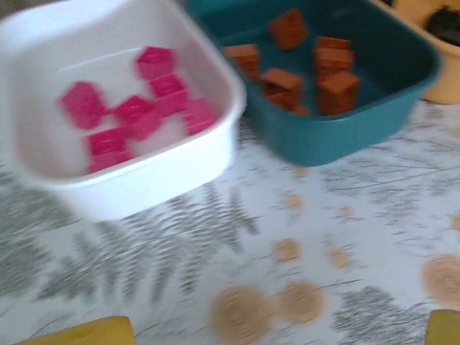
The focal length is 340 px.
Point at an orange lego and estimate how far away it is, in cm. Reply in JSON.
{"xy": [288, 29], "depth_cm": 37.3}
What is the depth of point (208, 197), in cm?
27.4
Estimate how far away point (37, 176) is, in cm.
20.3
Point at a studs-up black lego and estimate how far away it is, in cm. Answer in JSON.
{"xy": [446, 24], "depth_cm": 38.8}
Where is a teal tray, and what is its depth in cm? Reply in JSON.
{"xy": [396, 62], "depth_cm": 31.5}
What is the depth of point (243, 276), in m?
0.236
